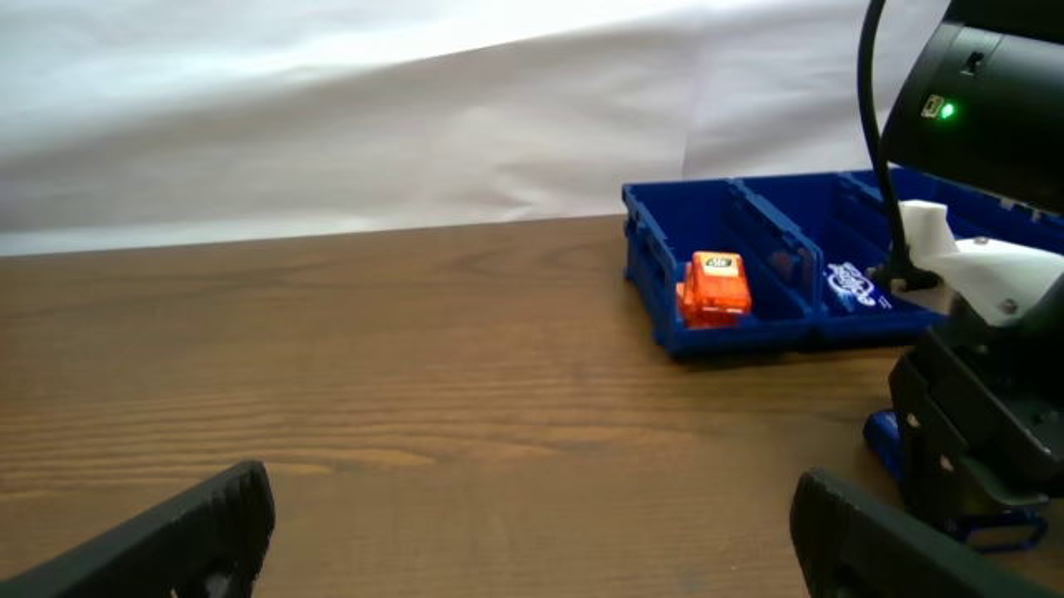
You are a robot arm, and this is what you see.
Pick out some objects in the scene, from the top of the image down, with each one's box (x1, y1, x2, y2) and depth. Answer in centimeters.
1. blue plastic object: [622, 169, 1064, 355]; 38.4 cm
2. blue plastic bin: [743, 173, 941, 344]; 47.5 cm
3. blue plastic bin: [625, 181, 815, 354]; 48.9 cm

